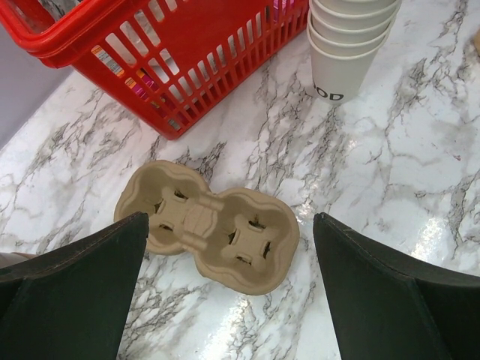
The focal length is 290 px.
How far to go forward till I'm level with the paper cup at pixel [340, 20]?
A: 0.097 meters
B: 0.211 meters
B
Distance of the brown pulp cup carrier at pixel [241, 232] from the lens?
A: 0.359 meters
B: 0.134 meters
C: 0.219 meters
A
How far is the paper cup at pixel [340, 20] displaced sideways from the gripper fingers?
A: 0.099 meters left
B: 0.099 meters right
B
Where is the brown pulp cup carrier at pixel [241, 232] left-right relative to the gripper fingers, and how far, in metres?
0.005 meters right.
